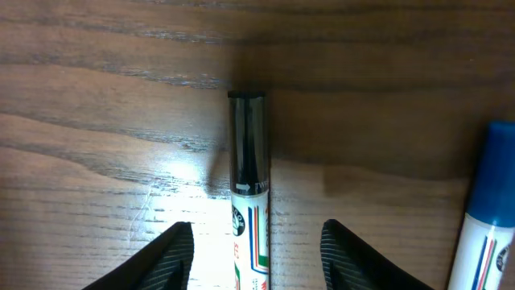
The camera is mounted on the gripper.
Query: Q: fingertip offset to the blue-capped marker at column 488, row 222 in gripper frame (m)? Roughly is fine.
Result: right 0.09 meters / up 0.00 meters / forward 0.01 meters
